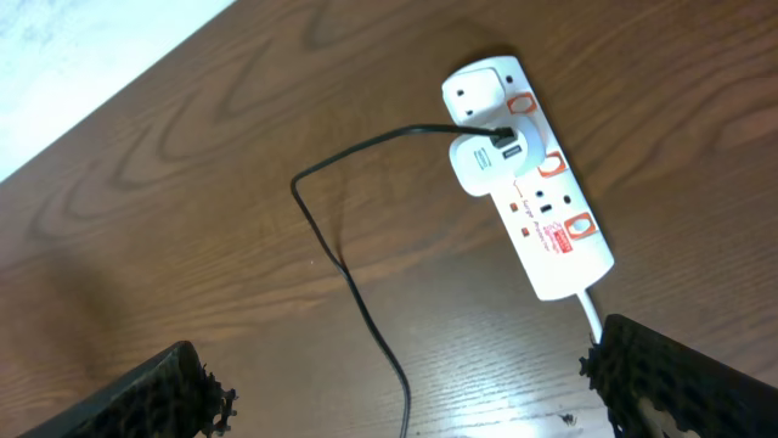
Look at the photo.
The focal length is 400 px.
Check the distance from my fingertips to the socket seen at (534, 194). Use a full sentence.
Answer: The straight-line distance between the gripper tips and the socket seen at (534, 194) is 264 mm.
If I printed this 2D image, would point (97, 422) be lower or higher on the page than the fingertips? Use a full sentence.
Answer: In the 2D image, point (97, 422) appears lower than the fingertips.
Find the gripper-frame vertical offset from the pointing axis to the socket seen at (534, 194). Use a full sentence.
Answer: For the arm to point straight at the socket seen at (534, 194), its up/down shift in gripper coordinates is 46 mm down.
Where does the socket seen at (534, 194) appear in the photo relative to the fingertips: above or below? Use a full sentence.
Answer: In the photo, the socket seen at (534, 194) is above the fingertips.
